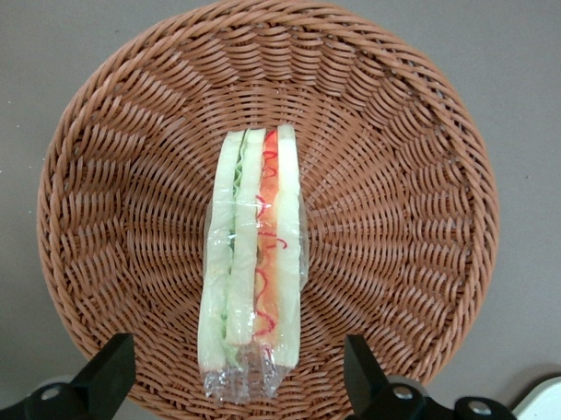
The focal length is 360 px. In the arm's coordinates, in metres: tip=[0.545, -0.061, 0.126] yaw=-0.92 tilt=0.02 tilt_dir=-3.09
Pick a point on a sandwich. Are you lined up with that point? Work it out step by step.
Sandwich: at (252, 267)
Where the gripper would land: (242, 340)
Offset right in the image: about 0.004 m
Offset up in the image: about 0.027 m
Image right, in the arm's axes = (cos(yaw), sin(yaw)) = (cos(-0.92), sin(-0.92)) = (0.606, -0.796)
Image up, in the arm's axes = (-sin(yaw), cos(yaw)) = (0.796, 0.606)
Move = offset right * image right + offset up * image up = 0.004 * (0.606, -0.796) + 0.027 * (0.796, 0.606) = (0.024, 0.013) m
Goal = tip + move = (0.545, -0.061) + (0.024, 0.013) = (0.569, -0.048) m
Length of the move = sqrt(0.024^2 + 0.013^2) = 0.027 m
Lined up (within 0.02 m)? 0.027 >= 0.02, so no
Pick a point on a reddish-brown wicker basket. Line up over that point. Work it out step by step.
Reddish-brown wicker basket: at (111, 184)
Where the gripper would land: (242, 340)
Offset right in the image: about -0.102 m
Offset up in the image: about 0.065 m
Image right, in the arm's axes = (cos(yaw), sin(yaw)) = (cos(-0.92), sin(-0.92)) = (0.606, -0.796)
Image up, in the arm's axes = (-sin(yaw), cos(yaw)) = (0.796, 0.606)
Move = offset right * image right + offset up * image up = -0.102 * (0.606, -0.796) + 0.065 * (0.796, 0.606) = (-0.010, 0.121) m
Goal = tip + move = (0.545, -0.061) + (-0.010, 0.121) = (0.535, 0.060) m
Length of the move = sqrt((-0.010)^2 + 0.121^2) = 0.121 m
Lined up before the move (within 0.02 m)? 0.121 >= 0.02, so no
